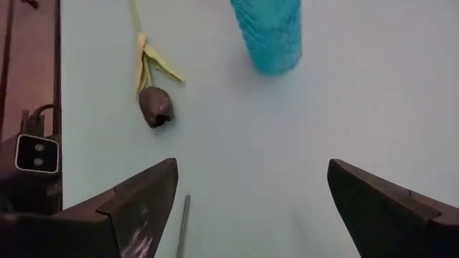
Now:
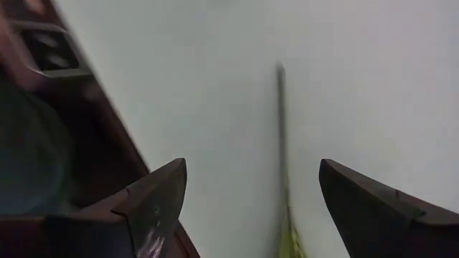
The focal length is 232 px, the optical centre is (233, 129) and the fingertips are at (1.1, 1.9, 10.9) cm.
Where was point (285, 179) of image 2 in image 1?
out of view
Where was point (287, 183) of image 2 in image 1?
out of view
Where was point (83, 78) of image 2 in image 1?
[51, 176]
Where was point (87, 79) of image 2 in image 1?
[55, 180]
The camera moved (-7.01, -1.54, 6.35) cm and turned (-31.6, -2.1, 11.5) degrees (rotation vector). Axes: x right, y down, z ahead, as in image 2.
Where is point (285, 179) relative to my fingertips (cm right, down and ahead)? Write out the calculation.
Match in image 1: out of view, so can't triangulate
Depth by eye ≈ 18.5 cm
Right of the camera = (x - centre x) · depth / focal length = (285 - 233) · 18.5 / 232 = 4.1 cm
Down from the camera = (y - centre y) · depth / focal length = (179 - 129) · 18.5 / 232 = 4.0 cm
Offset = (right, down, depth) - fingertips = (4.1, 4.0, 18.5) - (1.1, 1.9, 10.9) = (3.0, 2.1, 7.6) cm
Is that point where the fingertips would close? no
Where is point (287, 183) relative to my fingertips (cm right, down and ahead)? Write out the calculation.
Match in image 1: out of view, so can't triangulate
Depth by eye ≈ 18.5 cm
Right of the camera = (x - centre x) · depth / focal length = (287 - 233) · 18.5 / 232 = 4.3 cm
Down from the camera = (y - centre y) · depth / focal length = (183 - 129) · 18.5 / 232 = 4.3 cm
Offset = (right, down, depth) - fingertips = (4.3, 4.3, 18.5) - (1.1, 1.9, 10.9) = (3.2, 2.4, 7.6) cm
Is that point where the fingertips would close? no
